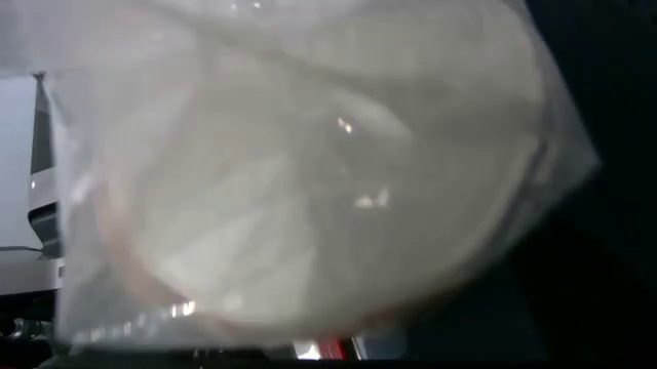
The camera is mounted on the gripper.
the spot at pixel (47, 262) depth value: 13.3 in
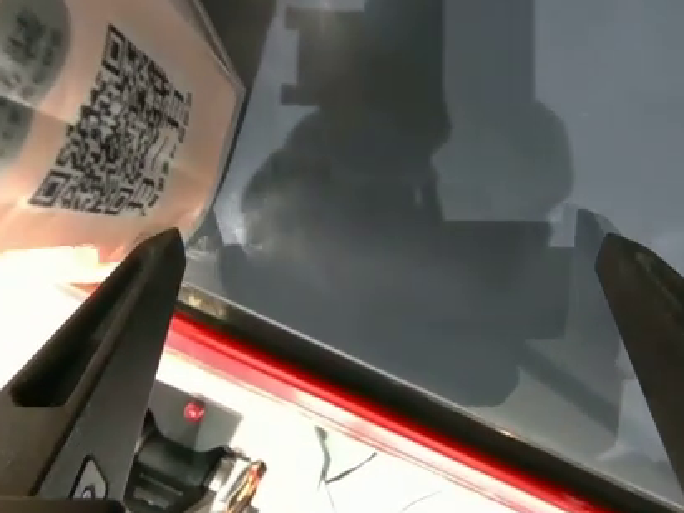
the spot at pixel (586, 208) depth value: 5.7 in
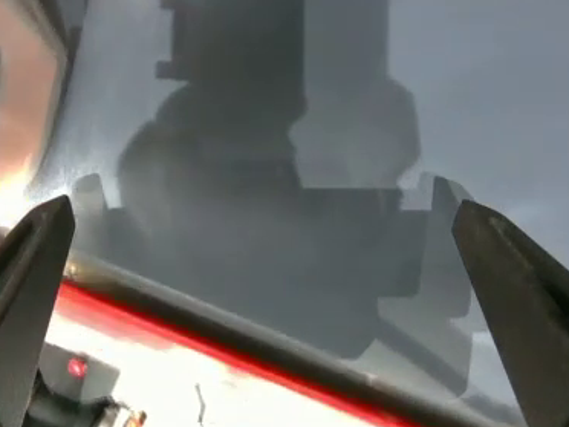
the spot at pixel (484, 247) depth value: 4.6 in
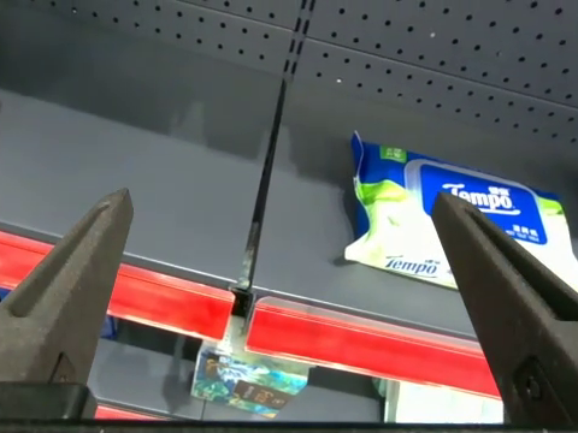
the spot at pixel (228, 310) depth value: 10.8 in
